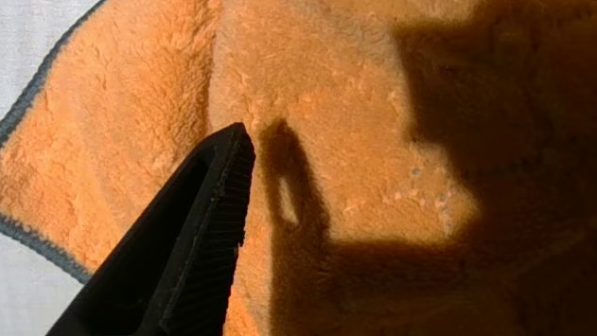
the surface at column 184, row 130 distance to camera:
16.0 cm
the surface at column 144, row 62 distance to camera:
15.8 cm
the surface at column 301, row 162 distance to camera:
14.6 cm
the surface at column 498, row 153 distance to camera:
13.1 cm
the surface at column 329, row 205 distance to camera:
14.6 cm
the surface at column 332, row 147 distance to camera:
14.2 cm
